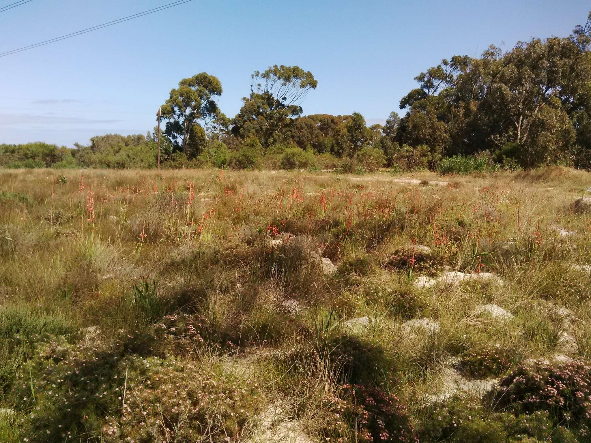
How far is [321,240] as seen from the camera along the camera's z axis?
16.4ft

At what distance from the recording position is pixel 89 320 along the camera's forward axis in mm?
2934

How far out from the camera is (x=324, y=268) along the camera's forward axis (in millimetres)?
4207

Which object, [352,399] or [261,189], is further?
[261,189]

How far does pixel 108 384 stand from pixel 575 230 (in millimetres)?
6323

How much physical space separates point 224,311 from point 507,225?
4.70 metres

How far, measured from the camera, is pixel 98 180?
1153cm

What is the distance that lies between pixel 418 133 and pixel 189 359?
30361 mm

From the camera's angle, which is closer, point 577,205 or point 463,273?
point 463,273

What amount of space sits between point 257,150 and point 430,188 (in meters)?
16.3

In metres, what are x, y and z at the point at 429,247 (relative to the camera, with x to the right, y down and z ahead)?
(1.75, 0.35, 5.06)

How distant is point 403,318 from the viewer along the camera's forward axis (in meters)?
3.27

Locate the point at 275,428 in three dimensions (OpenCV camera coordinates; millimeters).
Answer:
(-107, 1093, 2041)

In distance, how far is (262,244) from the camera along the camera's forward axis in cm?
452

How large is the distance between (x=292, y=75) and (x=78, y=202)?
3514cm

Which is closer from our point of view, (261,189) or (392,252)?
(392,252)

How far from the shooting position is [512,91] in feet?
77.6

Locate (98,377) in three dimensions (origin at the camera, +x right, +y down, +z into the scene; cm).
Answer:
(-108, 86, 213)

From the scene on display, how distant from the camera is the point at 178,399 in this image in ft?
6.48

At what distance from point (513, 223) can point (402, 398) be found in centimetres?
457

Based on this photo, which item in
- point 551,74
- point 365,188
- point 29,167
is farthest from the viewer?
point 29,167

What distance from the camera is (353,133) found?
38281 millimetres

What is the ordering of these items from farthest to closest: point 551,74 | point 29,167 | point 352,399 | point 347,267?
point 29,167, point 551,74, point 347,267, point 352,399
